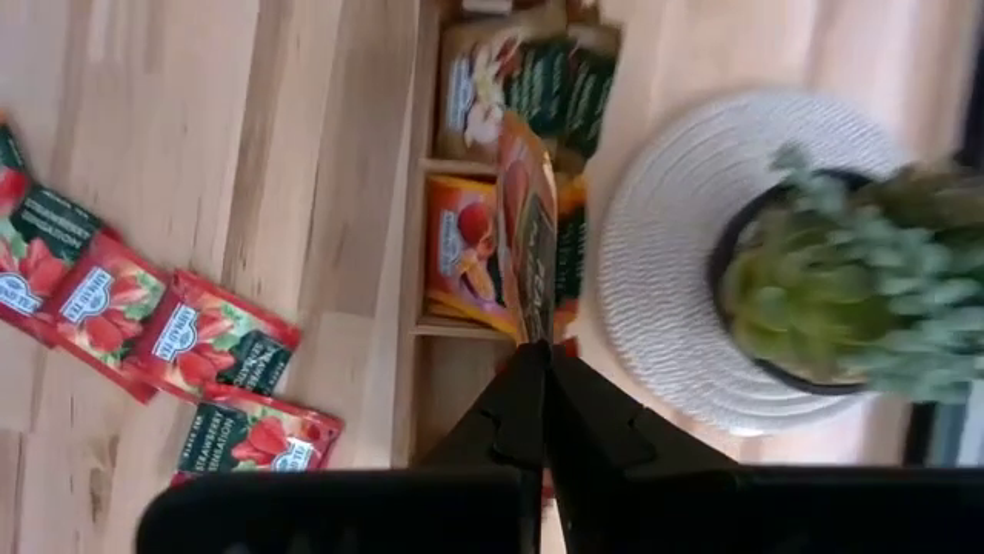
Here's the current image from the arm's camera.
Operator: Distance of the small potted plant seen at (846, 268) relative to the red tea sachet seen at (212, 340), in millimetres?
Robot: 306 mm
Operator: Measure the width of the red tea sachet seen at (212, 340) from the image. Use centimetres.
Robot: 7.4 cm
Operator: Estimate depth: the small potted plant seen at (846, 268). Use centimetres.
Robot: 19.7 cm
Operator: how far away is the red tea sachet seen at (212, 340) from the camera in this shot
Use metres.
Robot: 0.270 m
